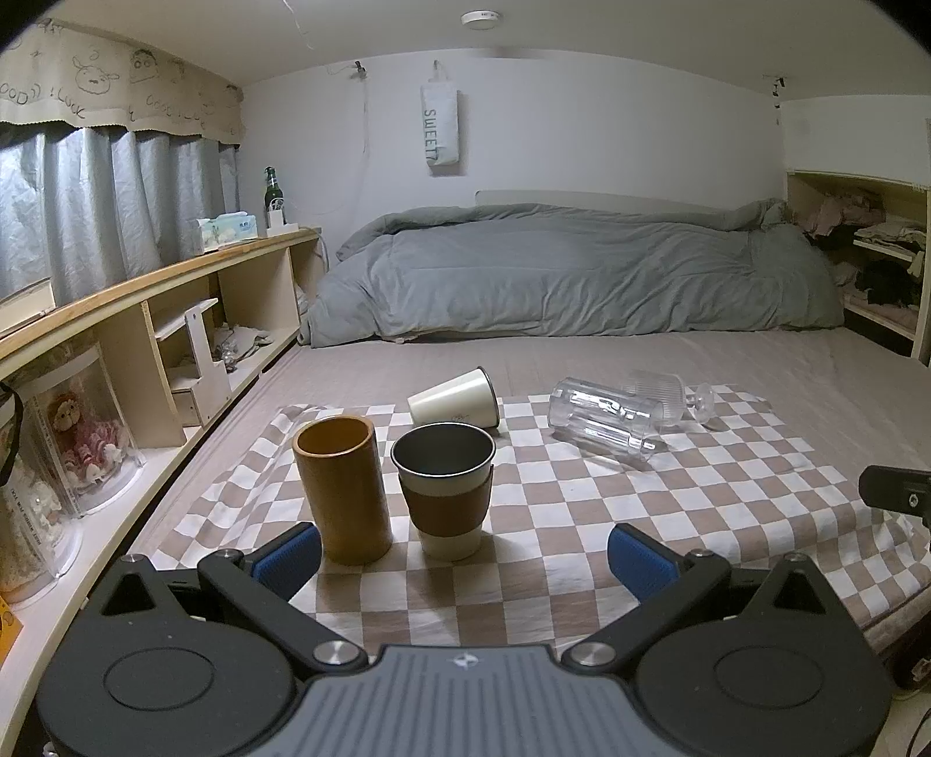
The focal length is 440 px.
- Is the left half of the image free of the part of the checkered cloth @ <745, 490>?
= yes
- Using clock directions with 12 straight ahead, is the checkered cloth @ <745, 490> nearer 9 o'clock or 3 o'clock for someone behind the camera facing the same way?
= 3 o'clock
- Scanning the photo from top to bottom, which of the wooden cup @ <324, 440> or the bottle @ <273, 193> would you reach first?
= the bottle
- In which direction, left or right, would the wooden cup travel across the frame if it were brought toward the middle?
= right
- Once the picture is rotated 180 degrees, which would have the smaller top-origin y pixel value, the wooden cup or the bottle @ <273, 193>?
= the wooden cup
